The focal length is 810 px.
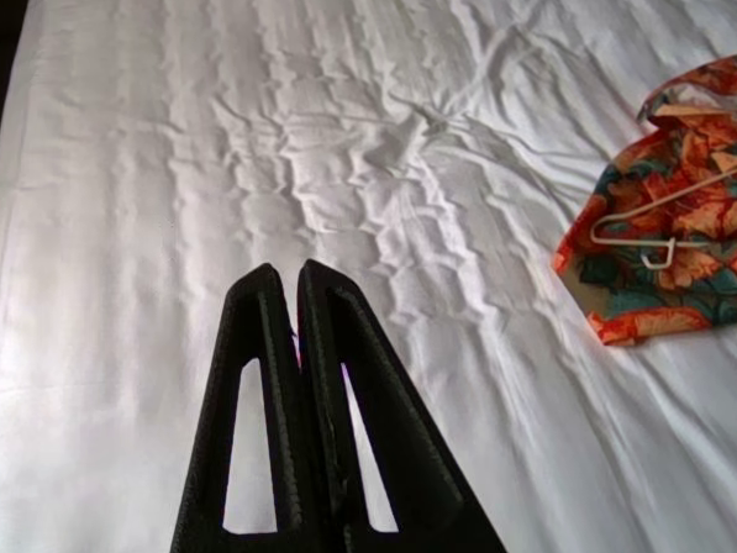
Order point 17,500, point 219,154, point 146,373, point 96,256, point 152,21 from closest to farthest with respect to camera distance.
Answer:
1. point 17,500
2. point 146,373
3. point 96,256
4. point 219,154
5. point 152,21

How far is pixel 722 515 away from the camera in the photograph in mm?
590

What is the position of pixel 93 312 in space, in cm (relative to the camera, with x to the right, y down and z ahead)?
(-25.5, 3.3, 70.3)

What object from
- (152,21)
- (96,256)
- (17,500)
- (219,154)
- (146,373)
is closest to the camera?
(17,500)

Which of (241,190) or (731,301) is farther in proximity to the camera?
(241,190)

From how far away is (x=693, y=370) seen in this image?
0.678 meters

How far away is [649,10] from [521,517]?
712 millimetres

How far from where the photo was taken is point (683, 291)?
2.332ft

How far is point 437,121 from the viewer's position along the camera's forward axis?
0.914 metres

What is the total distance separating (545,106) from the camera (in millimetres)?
922

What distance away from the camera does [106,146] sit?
87.8 cm

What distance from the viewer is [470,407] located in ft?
2.123

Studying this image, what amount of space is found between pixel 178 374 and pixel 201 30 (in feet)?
1.865

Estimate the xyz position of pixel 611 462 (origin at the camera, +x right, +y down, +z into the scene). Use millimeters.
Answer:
(173, 137, 617)

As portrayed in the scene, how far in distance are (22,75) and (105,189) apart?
293 mm

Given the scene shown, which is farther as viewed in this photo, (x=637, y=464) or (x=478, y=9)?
(x=478, y=9)

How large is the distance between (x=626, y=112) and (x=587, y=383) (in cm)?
36.5

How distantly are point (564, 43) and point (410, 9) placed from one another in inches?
7.89

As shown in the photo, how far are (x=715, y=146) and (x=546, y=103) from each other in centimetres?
18.8

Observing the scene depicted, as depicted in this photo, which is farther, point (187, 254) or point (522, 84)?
point (522, 84)

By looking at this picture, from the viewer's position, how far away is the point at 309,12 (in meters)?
1.075

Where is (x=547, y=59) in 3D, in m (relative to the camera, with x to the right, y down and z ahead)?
(0.196, -0.247, 0.985)

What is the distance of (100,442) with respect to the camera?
601 mm
